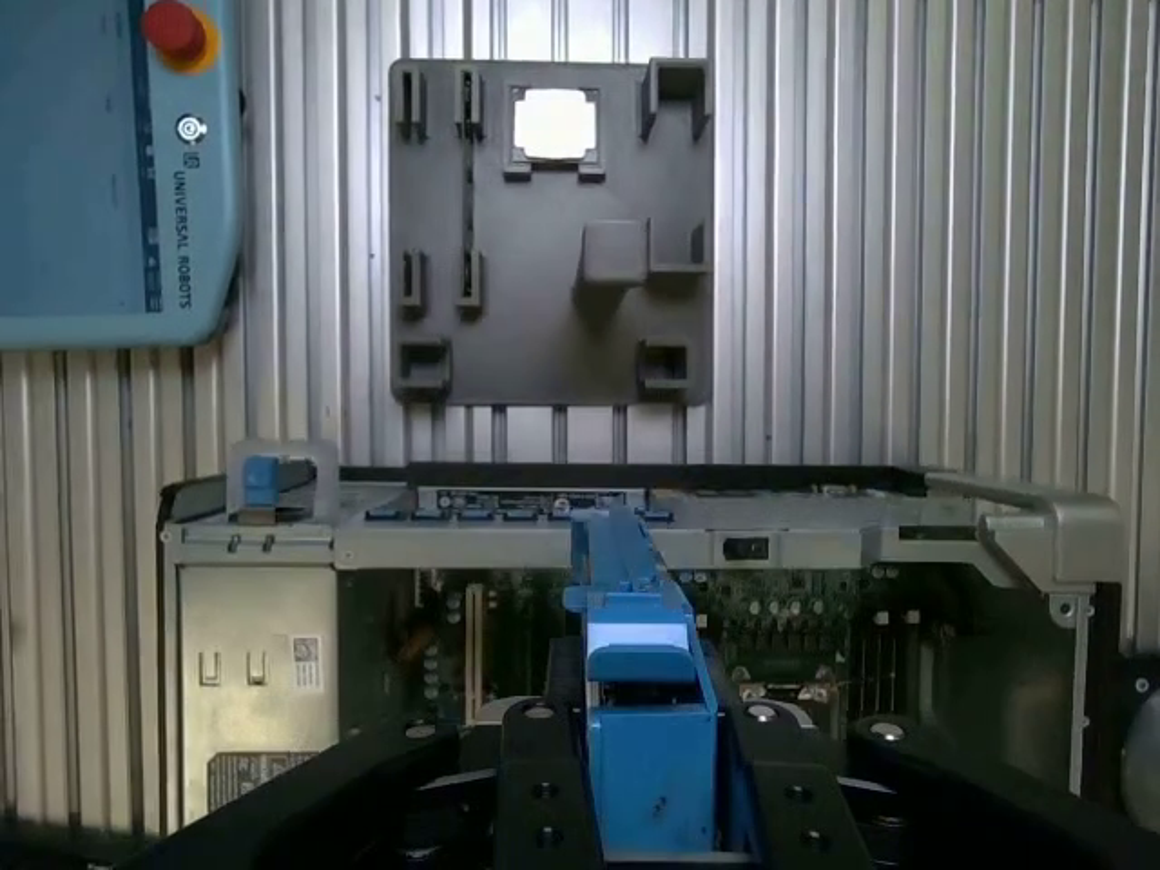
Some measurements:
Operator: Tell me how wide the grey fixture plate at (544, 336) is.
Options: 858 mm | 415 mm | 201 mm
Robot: 201 mm
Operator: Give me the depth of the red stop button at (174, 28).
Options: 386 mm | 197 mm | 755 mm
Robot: 386 mm
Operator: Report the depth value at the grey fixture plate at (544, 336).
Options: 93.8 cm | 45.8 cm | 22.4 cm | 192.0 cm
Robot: 45.8 cm
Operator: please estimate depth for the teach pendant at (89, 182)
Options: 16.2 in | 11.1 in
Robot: 16.2 in
